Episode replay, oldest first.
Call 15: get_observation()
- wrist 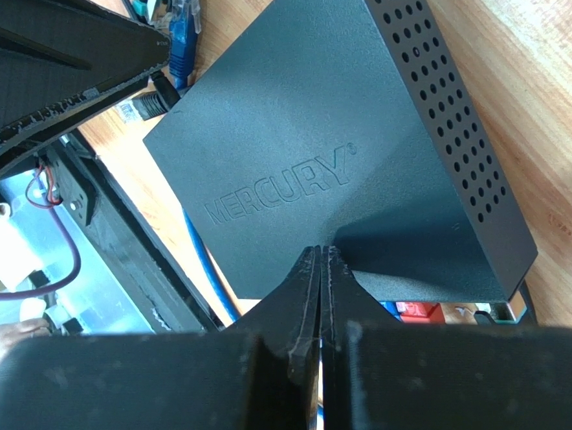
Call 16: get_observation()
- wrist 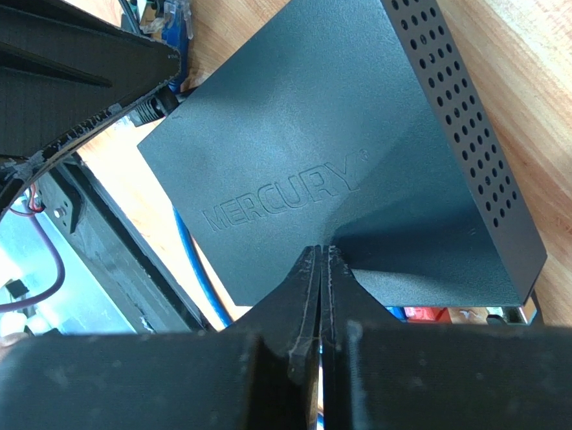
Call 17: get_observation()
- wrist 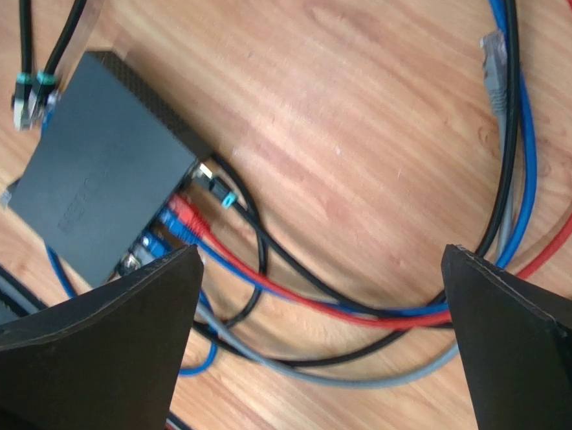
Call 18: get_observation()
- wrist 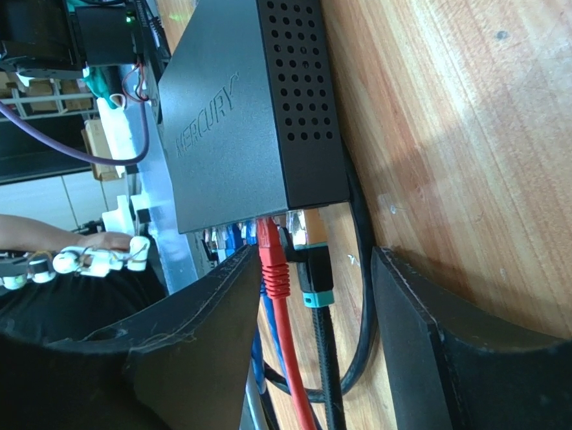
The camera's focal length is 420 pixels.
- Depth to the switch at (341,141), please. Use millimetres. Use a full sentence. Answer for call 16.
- The switch at (341,141) sits 119 mm from the camera.
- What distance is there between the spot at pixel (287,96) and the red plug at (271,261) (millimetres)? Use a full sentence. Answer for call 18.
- Between the spot at pixel (287,96) and the red plug at (271,261), the distance is 65 mm.
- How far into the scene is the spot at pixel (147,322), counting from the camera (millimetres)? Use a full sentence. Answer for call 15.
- The camera sees the spot at pixel (147,322) at a depth of 460 mm.
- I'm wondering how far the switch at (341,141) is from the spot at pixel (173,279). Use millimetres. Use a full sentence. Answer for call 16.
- Going straight from the spot at pixel (173,279) to the switch at (341,141) covers 267 mm.
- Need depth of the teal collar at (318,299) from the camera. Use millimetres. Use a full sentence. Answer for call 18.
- Along the camera's viewing axis, the teal collar at (318,299) is 148 mm out.
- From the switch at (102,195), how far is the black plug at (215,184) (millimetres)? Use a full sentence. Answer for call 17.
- A string stretched from the switch at (102,195) to the black plug at (215,184) would measure 91 mm.
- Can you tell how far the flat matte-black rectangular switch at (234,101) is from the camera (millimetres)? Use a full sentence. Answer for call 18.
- The distance from the camera to the flat matte-black rectangular switch at (234,101) is 165 mm.
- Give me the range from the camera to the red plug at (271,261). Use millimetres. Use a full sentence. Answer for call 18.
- Measured from the camera, the red plug at (271,261) is 169 mm away.
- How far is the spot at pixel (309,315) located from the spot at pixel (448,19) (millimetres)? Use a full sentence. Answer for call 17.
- Between the spot at pixel (309,315) and the spot at pixel (448,19), the distance is 217 mm.
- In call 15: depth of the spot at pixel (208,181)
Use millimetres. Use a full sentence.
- The z-distance from the camera to the spot at pixel (208,181) is 188 mm.
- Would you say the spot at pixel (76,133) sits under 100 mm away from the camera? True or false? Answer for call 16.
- false
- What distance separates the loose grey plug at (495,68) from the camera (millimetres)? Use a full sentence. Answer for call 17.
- The loose grey plug at (495,68) lies at roughly 210 mm from the camera.
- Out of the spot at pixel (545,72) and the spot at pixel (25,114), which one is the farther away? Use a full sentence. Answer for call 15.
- Of the spot at pixel (545,72) and the spot at pixel (25,114), the camera is farther from the spot at pixel (25,114).
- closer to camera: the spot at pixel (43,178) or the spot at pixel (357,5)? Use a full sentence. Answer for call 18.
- In the comparison between the spot at pixel (43,178) and the spot at pixel (357,5), the closer to the camera is the spot at pixel (357,5).
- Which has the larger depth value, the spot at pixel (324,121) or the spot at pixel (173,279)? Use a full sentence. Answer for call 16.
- Of the spot at pixel (324,121) and the spot at pixel (173,279), the one sitting further away is the spot at pixel (173,279).
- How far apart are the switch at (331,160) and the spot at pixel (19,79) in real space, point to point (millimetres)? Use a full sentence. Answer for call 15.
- The actual distance between the switch at (331,160) and the spot at pixel (19,79) is close to 107 mm.
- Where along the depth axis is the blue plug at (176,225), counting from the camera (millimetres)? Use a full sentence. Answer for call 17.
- Seen from the camera, the blue plug at (176,225) lies at a depth of 305 mm.
